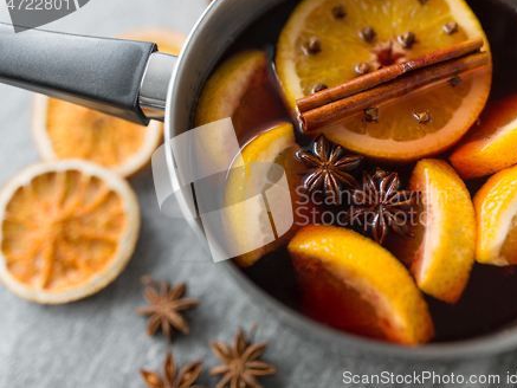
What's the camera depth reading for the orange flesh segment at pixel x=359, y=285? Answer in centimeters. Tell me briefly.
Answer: The orange flesh segment at pixel x=359, y=285 sits about 20.2 cm away.
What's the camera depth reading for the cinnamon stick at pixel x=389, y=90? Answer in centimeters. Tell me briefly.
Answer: The cinnamon stick at pixel x=389, y=90 sits about 22.4 cm away.
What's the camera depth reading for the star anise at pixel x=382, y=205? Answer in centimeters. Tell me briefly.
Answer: The star anise at pixel x=382, y=205 sits about 21.4 cm away.
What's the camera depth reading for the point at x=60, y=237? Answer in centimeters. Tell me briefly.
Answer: The point at x=60, y=237 sits about 26.9 cm away.
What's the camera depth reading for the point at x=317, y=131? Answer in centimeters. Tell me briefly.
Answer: The point at x=317, y=131 sits about 22.4 cm away.
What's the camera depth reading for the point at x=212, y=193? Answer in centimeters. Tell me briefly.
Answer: The point at x=212, y=193 sits about 21.1 cm away.
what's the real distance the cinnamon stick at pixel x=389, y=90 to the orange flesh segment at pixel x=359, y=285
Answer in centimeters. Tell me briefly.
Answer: I get 8.0 cm.
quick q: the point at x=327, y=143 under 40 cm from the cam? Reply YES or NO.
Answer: YES
